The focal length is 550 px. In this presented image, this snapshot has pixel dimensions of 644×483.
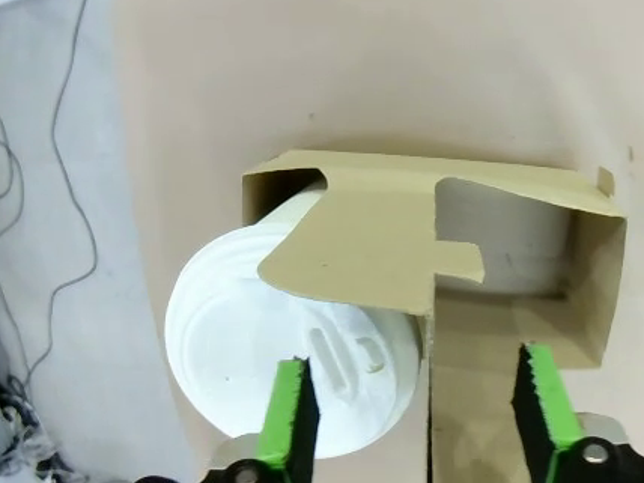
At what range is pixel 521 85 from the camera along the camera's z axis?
29.3 cm

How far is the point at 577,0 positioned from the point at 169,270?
12.39 inches

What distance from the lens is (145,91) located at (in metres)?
0.34

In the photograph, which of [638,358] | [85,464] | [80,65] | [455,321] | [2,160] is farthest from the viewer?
[85,464]

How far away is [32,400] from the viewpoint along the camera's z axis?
1.67 metres

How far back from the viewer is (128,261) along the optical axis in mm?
1413

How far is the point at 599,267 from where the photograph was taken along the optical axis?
0.869 feet

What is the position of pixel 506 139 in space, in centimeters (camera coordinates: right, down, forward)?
(10.7, -6.0, 30.3)

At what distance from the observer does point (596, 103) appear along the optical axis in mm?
286

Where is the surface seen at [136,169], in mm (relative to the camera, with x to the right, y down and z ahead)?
(-126, -49, 355)

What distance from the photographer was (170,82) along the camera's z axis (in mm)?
334

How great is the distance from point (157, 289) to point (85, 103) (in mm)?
1136

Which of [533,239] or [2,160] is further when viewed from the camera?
[2,160]

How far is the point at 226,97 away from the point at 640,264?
28.2 cm

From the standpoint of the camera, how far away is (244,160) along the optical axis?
33.9 centimetres

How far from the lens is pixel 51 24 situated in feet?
4.18

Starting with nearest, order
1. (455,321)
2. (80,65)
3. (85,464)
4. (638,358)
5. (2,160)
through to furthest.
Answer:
(455,321)
(638,358)
(80,65)
(2,160)
(85,464)

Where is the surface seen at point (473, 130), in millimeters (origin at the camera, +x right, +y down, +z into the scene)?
(87, -65, 306)

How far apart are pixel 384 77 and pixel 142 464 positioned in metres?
1.68

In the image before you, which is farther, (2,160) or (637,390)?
(2,160)

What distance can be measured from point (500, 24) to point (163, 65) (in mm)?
209

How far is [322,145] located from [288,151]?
21mm
